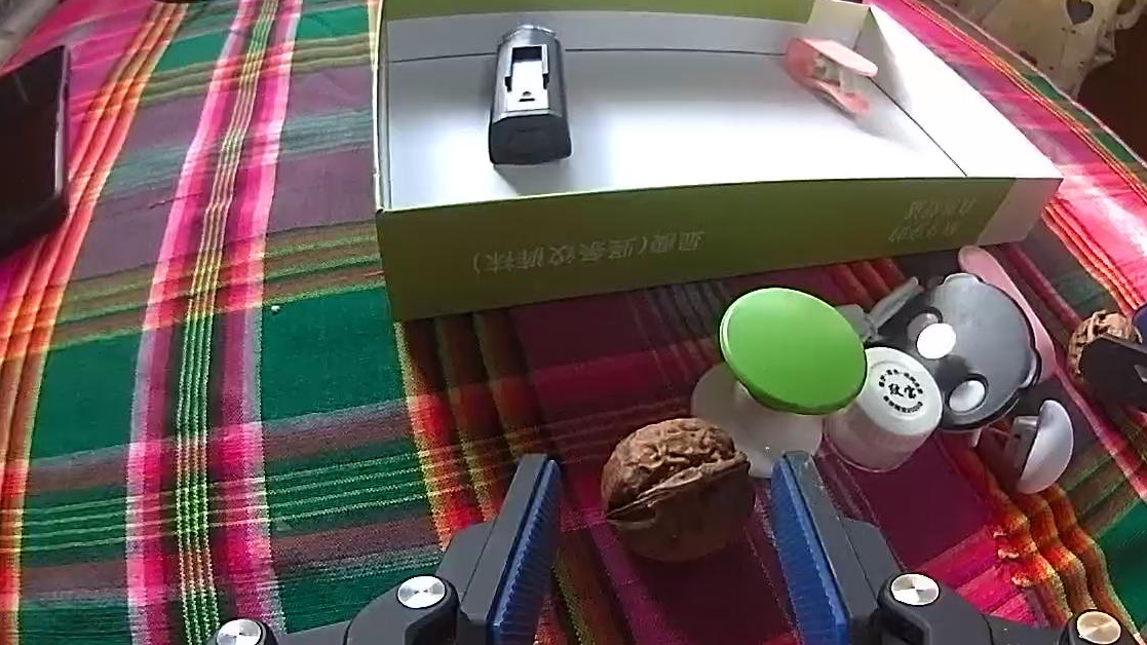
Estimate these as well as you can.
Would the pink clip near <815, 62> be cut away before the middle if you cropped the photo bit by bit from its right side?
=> yes
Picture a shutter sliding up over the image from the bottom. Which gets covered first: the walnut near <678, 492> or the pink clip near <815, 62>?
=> the walnut
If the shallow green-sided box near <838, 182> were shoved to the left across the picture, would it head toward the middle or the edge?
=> the middle
